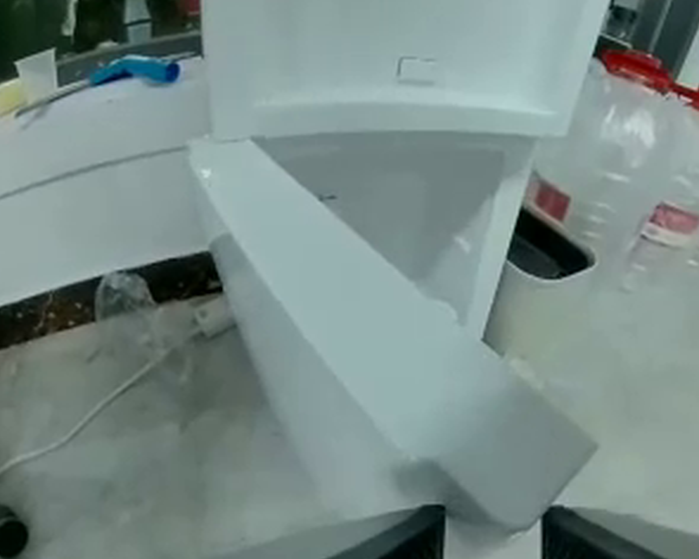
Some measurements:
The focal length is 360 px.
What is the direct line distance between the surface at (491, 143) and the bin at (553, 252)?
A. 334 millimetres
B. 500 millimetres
A.
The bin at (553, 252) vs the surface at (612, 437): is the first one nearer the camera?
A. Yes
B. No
B.
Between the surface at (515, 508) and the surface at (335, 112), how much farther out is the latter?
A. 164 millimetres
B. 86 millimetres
A.
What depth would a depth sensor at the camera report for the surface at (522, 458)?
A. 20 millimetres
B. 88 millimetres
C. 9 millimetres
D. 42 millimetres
B.
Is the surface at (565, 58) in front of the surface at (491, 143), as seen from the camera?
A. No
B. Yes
B.
